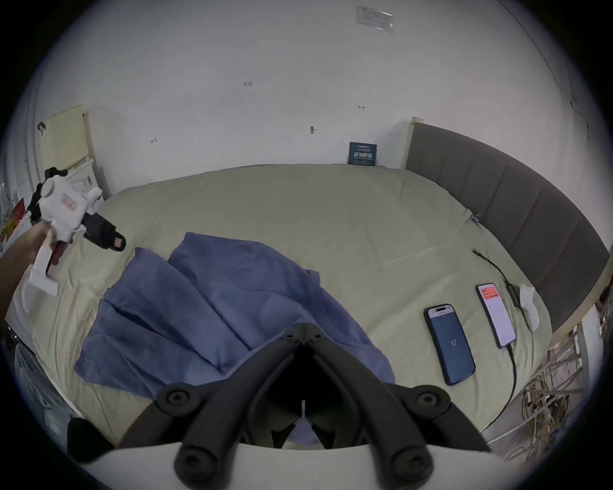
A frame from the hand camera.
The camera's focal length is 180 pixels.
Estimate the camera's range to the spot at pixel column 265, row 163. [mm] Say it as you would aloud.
nine hundred forty-eight millimetres
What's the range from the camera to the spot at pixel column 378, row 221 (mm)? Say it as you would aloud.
four hundred sixty-one millimetres
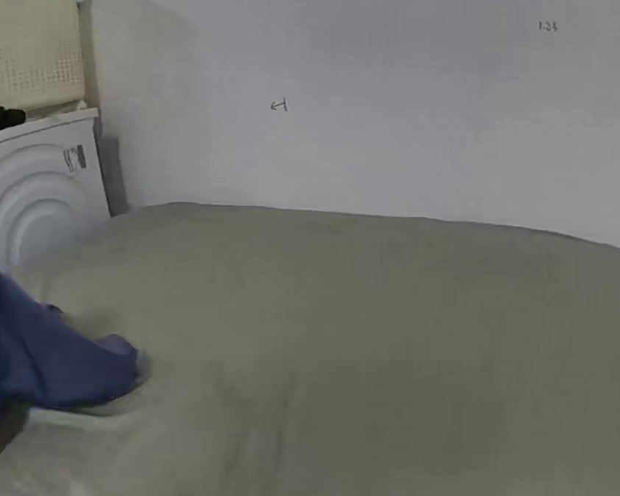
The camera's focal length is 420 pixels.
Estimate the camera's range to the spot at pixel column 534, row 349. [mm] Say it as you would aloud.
three hundred ninety-three millimetres
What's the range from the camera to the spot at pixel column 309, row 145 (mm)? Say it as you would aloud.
one thousand seventy-five millimetres
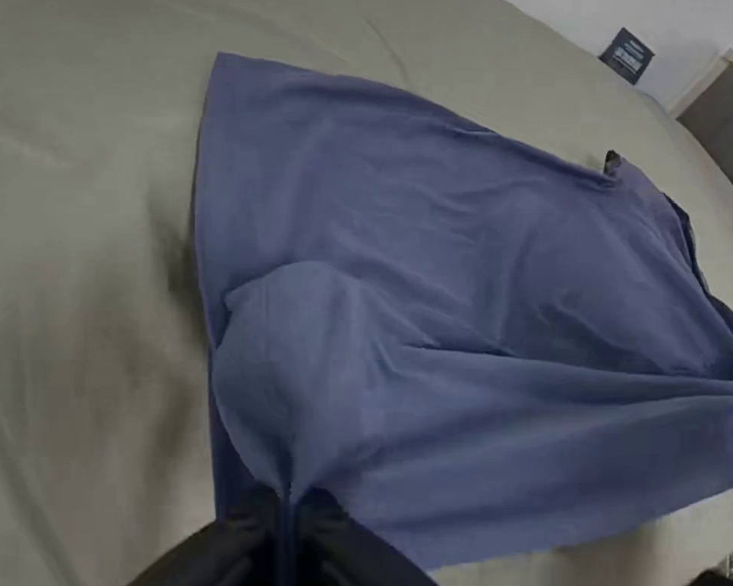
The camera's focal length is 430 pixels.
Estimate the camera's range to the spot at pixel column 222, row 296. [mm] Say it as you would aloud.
two hundred two millimetres
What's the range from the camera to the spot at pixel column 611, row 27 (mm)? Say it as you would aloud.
nine hundred seventy-nine millimetres
